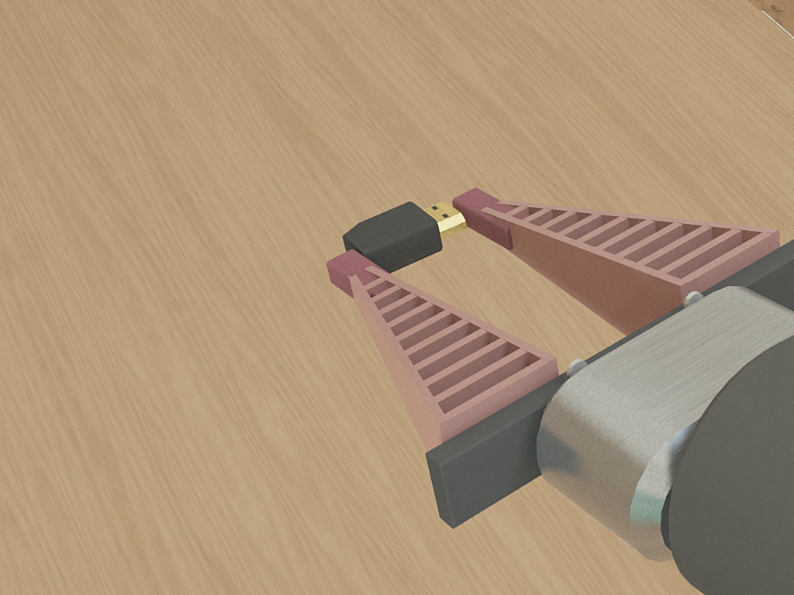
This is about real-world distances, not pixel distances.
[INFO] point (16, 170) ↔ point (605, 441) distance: 70.3 centimeters
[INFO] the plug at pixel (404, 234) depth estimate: 36.7 centimeters
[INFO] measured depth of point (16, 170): 89.6 centimeters
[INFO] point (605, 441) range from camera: 26.8 centimeters
